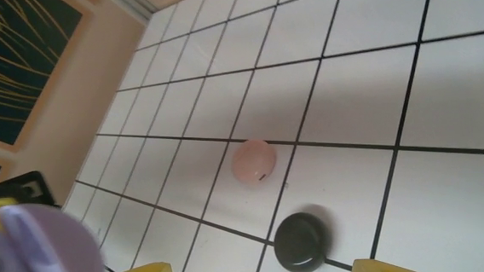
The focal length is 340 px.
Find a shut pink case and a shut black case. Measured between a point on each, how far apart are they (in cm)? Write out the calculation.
Shut pink case: at (254, 159), depth ≈ 33.7 cm
Shut black case: at (301, 242), depth ≈ 26.8 cm
Offset in the image plane ≈ 7.5 cm
Depth offset = 33.7 - 26.8 = 6.9 cm
Total distance = √(offset in the image plane² + depth offset²) = √(7.5² + 6.9²) = 10.2 cm
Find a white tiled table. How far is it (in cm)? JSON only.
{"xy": [459, 125], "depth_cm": 24.4}
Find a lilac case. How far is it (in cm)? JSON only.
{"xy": [40, 255], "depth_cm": 9.8}
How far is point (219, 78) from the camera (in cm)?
47.3
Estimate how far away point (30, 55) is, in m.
0.651
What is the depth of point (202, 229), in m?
0.375
